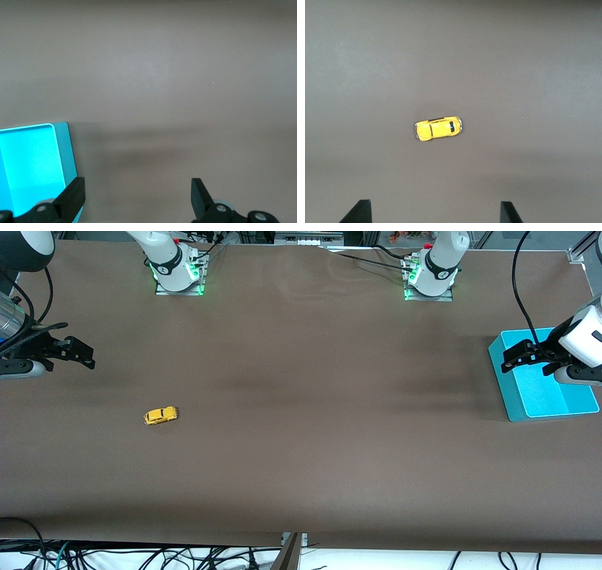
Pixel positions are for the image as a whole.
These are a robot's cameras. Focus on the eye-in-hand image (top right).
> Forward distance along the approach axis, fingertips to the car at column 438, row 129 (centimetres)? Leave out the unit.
35.2
